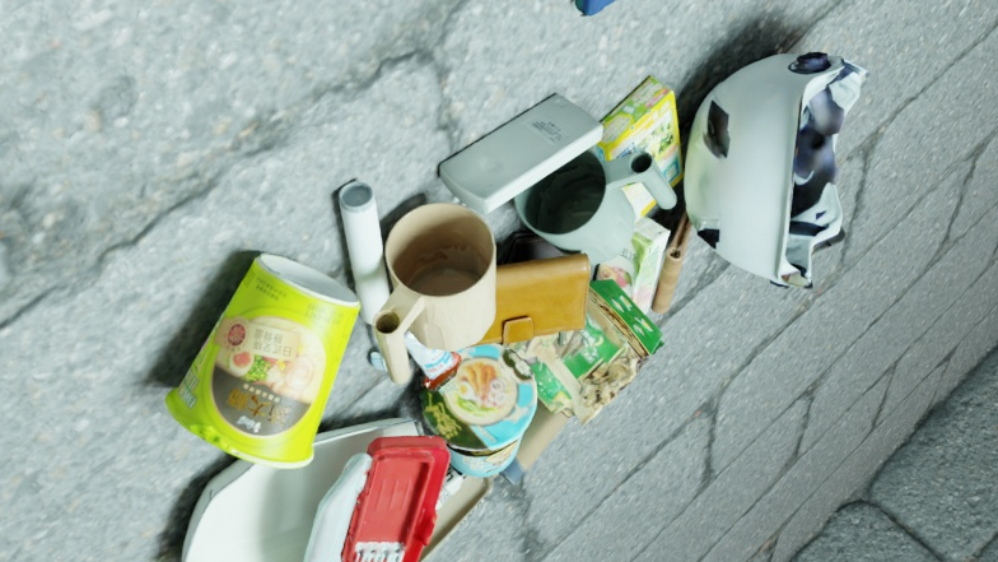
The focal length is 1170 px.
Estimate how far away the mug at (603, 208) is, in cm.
101.7
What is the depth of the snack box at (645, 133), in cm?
110.2
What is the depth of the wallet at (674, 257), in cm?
124.5
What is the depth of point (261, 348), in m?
0.766
